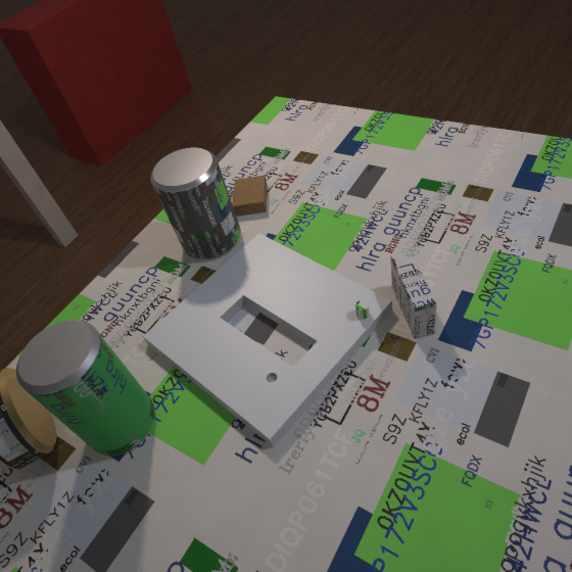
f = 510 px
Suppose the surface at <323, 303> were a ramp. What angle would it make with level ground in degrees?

0

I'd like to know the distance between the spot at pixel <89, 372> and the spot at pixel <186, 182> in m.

0.226

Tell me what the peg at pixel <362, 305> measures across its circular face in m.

0.012

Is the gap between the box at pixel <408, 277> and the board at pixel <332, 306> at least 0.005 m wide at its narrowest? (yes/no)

Yes.

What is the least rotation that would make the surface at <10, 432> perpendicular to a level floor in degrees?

35

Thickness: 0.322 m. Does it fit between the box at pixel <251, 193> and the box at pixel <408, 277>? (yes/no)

No.

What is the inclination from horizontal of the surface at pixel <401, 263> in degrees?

1

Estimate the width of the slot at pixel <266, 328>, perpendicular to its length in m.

0.035

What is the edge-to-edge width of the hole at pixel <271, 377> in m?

0.010

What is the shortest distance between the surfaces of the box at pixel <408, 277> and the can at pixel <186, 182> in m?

0.193

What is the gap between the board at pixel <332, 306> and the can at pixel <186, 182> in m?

0.020

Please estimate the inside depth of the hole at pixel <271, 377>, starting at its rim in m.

0.006

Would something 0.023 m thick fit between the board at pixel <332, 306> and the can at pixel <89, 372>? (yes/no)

Yes.

